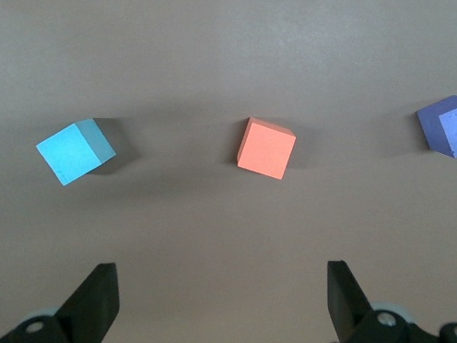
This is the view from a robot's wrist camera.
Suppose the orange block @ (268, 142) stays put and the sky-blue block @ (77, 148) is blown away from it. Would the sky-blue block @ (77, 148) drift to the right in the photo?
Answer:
No
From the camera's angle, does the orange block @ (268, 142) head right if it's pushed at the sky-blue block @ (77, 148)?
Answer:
No
